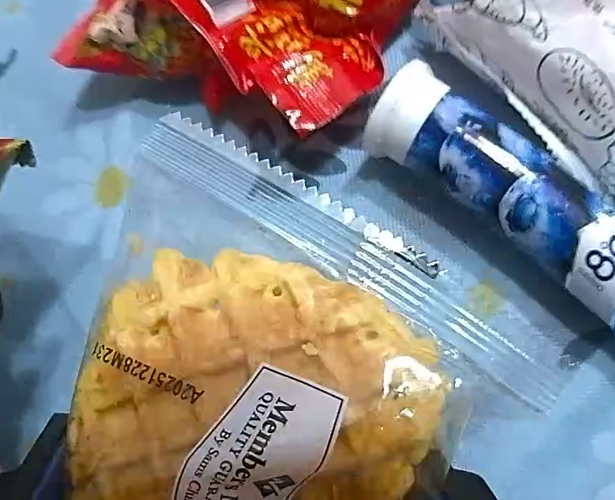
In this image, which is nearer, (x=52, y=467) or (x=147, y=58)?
(x=52, y=467)

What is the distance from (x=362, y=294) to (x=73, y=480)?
0.065m

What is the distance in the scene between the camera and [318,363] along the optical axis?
85mm

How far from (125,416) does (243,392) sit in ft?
0.077

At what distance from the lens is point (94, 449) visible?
0.086 metres

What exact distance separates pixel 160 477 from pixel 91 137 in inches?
4.13

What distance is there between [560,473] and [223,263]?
100mm

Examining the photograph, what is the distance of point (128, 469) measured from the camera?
3.27 inches

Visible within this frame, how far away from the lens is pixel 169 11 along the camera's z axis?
0.140m

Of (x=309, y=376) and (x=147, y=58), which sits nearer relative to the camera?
(x=309, y=376)

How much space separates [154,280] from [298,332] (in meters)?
0.032

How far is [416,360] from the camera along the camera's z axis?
88mm

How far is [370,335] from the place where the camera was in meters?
0.088

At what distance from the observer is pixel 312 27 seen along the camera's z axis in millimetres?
140

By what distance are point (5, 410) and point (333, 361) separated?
114 millimetres

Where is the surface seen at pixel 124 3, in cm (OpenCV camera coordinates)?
(-5.4, -7.7, 14.1)

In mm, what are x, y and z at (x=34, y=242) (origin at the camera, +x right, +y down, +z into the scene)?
(-81, -3, 140)

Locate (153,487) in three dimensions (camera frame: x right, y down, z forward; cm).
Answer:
(-2.6, 4.1, 8.1)

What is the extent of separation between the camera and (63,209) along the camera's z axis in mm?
141

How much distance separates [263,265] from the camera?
9.5cm
